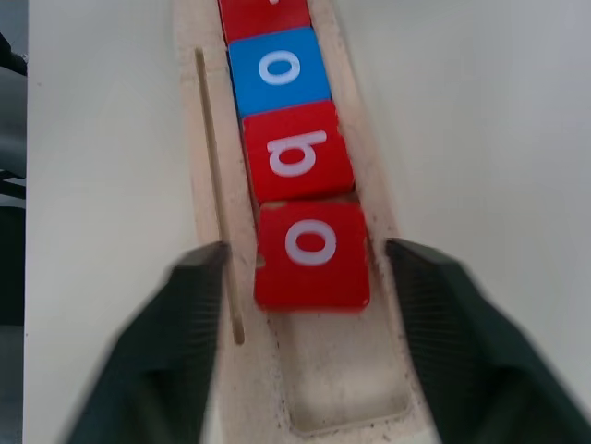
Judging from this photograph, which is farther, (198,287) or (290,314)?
(290,314)

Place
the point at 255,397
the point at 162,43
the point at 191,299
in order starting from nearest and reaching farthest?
the point at 191,299 → the point at 255,397 → the point at 162,43

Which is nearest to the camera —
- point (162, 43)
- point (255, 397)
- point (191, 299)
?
point (191, 299)

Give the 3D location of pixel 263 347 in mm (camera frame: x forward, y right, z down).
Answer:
(106, -8, 37)

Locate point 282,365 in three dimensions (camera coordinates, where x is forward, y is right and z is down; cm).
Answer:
(10.5, -0.2, 4.2)

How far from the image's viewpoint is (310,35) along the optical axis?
0.438 feet

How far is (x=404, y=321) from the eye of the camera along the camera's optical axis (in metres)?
0.10

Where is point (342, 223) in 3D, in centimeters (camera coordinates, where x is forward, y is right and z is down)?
(10.7, 1.5, 0.1)

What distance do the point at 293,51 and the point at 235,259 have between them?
0.08m

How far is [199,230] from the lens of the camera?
0.12 metres

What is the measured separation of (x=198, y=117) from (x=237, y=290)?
65 mm

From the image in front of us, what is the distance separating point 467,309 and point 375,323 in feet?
0.13

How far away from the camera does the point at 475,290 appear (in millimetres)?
71

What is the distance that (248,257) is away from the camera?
0.375 feet

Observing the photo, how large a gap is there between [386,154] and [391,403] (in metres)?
0.08

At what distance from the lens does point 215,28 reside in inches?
5.70

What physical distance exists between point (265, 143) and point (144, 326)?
71 millimetres

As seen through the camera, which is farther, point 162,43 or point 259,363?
point 162,43

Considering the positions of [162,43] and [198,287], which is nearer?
[198,287]

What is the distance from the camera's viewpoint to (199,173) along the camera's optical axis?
12.6 cm

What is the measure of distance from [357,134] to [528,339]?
7.8cm

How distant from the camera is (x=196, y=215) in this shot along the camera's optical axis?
122 mm

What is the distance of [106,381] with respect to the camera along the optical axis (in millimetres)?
61
